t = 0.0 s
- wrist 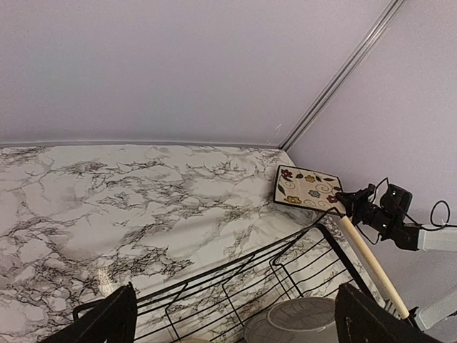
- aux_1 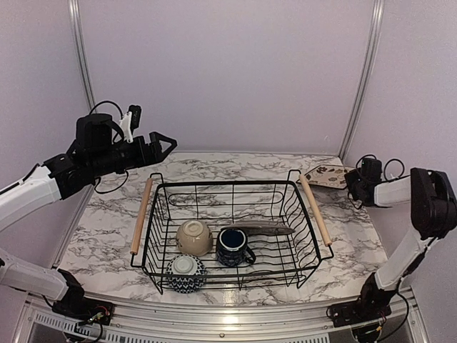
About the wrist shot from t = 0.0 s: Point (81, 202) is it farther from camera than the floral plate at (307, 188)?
No
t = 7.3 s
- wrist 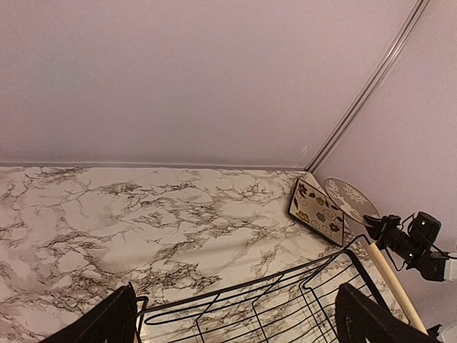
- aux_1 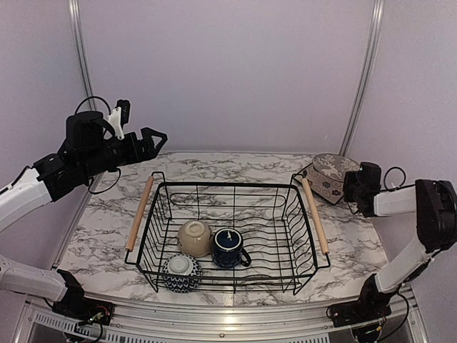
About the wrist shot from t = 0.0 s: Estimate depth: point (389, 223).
Around 20 in
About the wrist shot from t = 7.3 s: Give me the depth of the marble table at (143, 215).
Around 19 in
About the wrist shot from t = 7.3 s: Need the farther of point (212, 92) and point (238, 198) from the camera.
Point (238, 198)
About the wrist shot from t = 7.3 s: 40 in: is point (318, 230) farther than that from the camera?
No
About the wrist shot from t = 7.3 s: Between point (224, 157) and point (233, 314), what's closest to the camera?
Point (233, 314)
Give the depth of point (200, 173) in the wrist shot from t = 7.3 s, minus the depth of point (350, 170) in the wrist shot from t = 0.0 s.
-4 in
